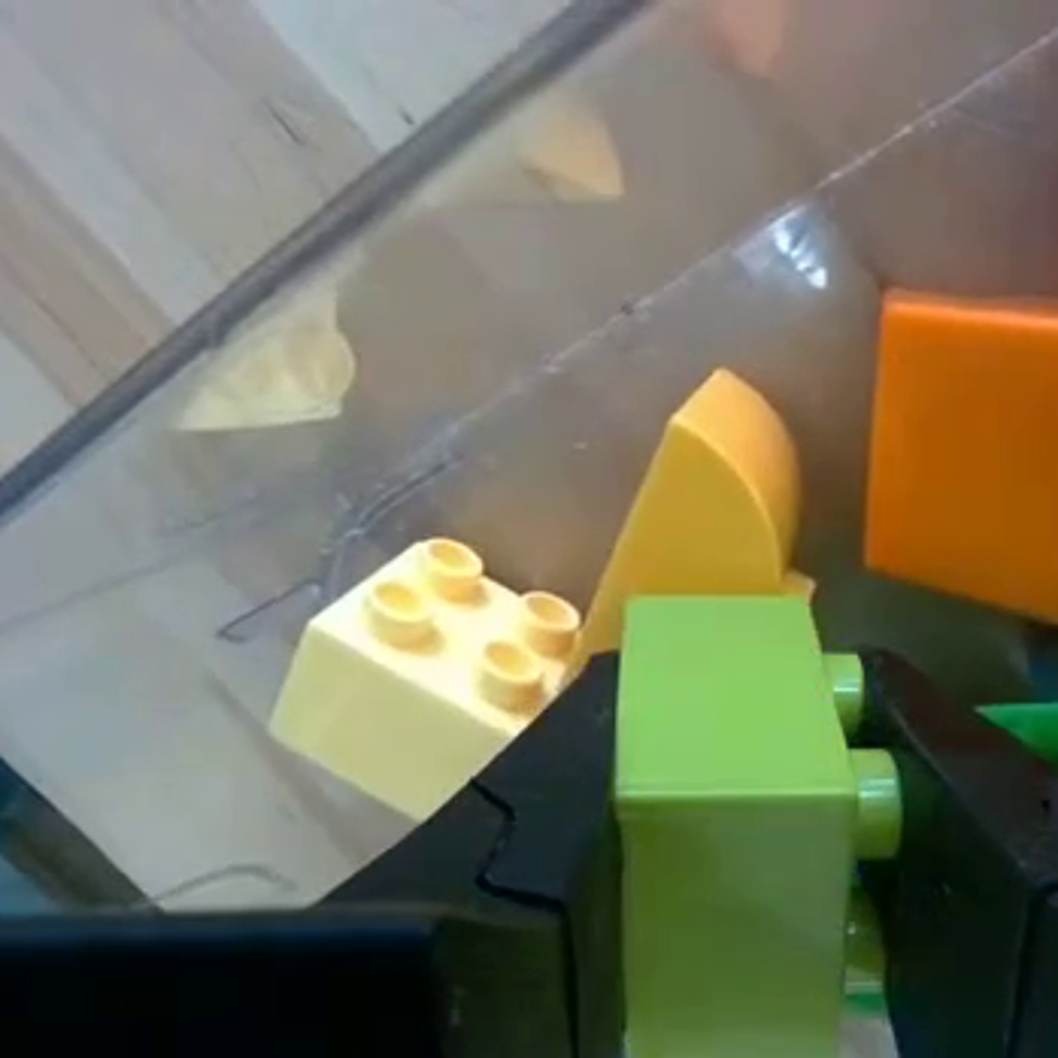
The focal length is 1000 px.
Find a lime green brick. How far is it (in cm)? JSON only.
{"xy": [735, 768], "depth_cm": 8.2}
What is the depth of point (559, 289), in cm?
13.8
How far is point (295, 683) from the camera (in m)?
0.126
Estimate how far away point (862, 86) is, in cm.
12.2
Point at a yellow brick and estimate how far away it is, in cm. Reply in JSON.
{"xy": [425, 677], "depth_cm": 12.4}
